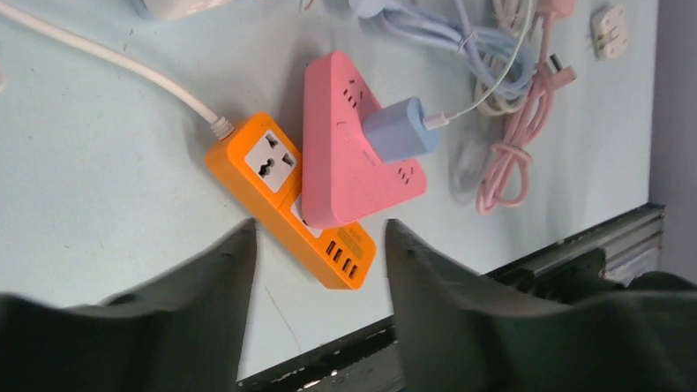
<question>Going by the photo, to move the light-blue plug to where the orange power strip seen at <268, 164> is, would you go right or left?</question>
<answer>left</answer>
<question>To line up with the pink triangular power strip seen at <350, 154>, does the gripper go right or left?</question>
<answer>right</answer>
